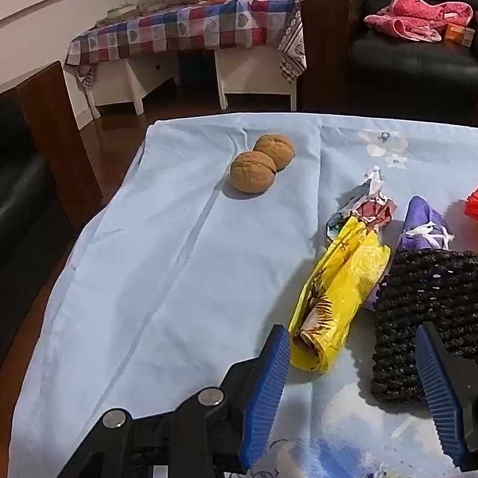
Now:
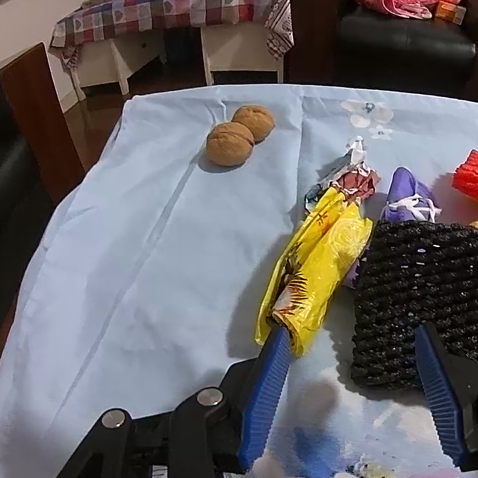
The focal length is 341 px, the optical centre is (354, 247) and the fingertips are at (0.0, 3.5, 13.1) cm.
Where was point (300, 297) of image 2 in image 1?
[326, 319]
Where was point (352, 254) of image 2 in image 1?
[372, 279]
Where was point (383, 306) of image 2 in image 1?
[402, 327]
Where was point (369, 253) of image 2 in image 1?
[389, 279]
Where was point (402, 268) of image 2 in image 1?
[419, 292]
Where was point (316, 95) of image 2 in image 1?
[333, 124]
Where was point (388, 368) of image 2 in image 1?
[406, 384]
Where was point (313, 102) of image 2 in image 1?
[331, 132]
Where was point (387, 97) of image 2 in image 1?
[402, 126]
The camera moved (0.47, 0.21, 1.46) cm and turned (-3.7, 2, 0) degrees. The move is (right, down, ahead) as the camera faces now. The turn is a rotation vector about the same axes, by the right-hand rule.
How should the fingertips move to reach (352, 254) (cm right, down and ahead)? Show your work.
In image 1: (372, 279)
Lens distortion: small
Without the rotation = (372, 279) rotated by (3.7, -2, 0) degrees = (360, 257)
Parallax in x = 360 − 352 = 8 px, too small to triangulate
Estimated depth ≈ 17.6 cm
Right of the camera = (x − centre x) × depth ÷ focal length = (352 − 354) × 17.6 ÷ 341 = -0.1 cm
Down from the camera = (y − centre y) × depth ÷ focal length = (254 − 247) × 17.6 ÷ 341 = 0.4 cm
From the fingertips = (right, down, depth) − fingertips = (-0.1, 0.4, 17.6) − (0.0, 3.5, 13.1) = (-0.1, -3.1, 4.5) cm
Between the fingers? no
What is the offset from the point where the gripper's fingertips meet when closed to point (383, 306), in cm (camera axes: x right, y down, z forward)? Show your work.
In image 1: (402, 327)
Lens distortion: small
Without the rotation = (402, 327) rotated by (3.7, -2, 0) degrees = (389, 304)
Parallax in x = 389 − 383 = 6 px, too small to triangulate
Estimated depth ≈ 15.5 cm
Right of the camera = (x − centre x) × depth ÷ focal length = (383 − 354) × 15.5 ÷ 341 = 1.3 cm
Down from the camera = (y − centre y) × depth ÷ focal length = (306 − 247) × 15.5 ÷ 341 = 2.7 cm
From the fingertips = (right, down, depth) − fingertips = (1.3, 2.7, 15.5) − (0.0, 3.5, 13.1) = (1.3, -0.8, 2.4) cm
Between the fingers? no
